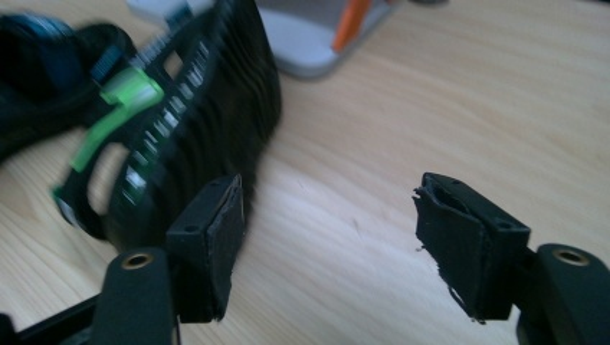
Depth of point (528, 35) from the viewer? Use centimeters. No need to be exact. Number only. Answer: 30
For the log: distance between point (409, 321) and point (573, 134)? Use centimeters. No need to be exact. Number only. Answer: 19
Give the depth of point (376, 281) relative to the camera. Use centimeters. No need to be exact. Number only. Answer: 16
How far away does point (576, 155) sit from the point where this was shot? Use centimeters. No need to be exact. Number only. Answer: 21
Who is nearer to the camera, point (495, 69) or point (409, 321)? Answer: point (409, 321)
